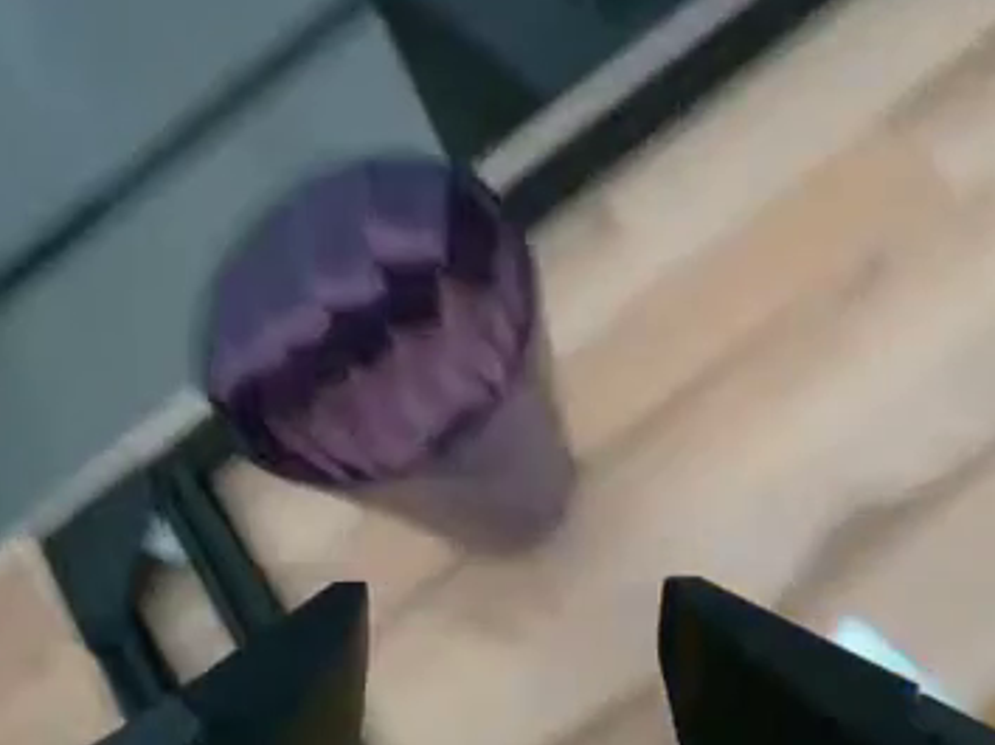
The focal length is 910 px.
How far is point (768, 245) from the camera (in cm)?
36.0
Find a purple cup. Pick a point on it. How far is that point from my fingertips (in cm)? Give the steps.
Where the fingertips would meet: at (525, 625), depth ≈ 11.0 cm
Purple cup: at (380, 350), depth ≈ 22.0 cm
Ahead = object depth - fingertip depth = 22.0 - 11.0 = 11.0 cm
Right of the fingertips ≈ -2.5 cm
Down from the fingertips ≈ -4.7 cm
Straight-line distance = √(ahead² + right² + down²) = √(11.0² + (-2.5)² + (-4.7)²) = 12.2 cm
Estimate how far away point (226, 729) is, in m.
0.068
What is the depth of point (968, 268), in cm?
33.5
